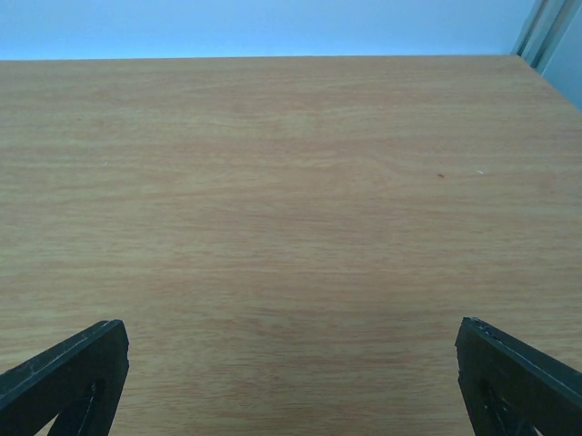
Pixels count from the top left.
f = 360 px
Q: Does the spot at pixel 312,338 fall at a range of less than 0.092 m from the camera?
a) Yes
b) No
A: b)
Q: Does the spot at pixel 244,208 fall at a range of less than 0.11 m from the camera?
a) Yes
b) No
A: b)
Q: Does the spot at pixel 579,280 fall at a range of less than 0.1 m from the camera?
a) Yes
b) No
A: b)
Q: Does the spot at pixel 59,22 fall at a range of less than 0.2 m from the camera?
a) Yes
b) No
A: b)
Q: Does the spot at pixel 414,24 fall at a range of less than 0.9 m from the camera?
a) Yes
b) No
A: a)
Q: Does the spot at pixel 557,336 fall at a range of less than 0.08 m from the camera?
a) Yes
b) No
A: b)
